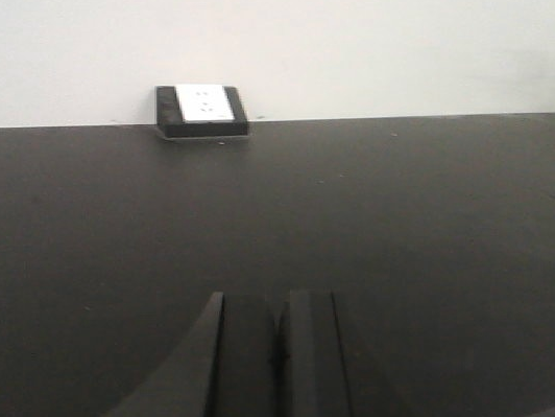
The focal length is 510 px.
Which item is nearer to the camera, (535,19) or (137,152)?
(137,152)

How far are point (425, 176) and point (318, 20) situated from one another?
373 millimetres

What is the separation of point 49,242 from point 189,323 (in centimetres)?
18.5

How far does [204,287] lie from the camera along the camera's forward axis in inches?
17.59

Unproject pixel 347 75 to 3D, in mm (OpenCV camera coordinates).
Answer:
(139, -262, 1015)

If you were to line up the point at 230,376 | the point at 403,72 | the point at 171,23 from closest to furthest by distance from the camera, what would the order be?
the point at 230,376 → the point at 171,23 → the point at 403,72

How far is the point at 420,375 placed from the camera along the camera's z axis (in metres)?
0.37

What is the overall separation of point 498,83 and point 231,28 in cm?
65.9

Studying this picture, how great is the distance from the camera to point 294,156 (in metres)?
0.80

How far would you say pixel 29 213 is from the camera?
54.8cm

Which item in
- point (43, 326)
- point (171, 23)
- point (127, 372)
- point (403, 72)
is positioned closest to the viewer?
point (127, 372)

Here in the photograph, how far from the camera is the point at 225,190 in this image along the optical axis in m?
0.65

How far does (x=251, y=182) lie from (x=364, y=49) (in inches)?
18.50

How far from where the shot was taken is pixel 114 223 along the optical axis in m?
0.54

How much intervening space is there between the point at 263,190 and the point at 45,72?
0.41 meters

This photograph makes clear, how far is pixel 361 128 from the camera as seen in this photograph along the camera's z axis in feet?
3.25

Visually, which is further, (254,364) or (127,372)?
(127,372)

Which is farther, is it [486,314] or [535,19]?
[535,19]

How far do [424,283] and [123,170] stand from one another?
41.1 centimetres

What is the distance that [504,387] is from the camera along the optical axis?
0.37m

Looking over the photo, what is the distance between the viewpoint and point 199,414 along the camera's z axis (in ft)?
0.25

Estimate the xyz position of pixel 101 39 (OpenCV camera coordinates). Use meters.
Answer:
(-0.275, -0.265, 0.807)

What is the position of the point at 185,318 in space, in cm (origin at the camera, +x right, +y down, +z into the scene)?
(-7.2, 8.6, 40.5)
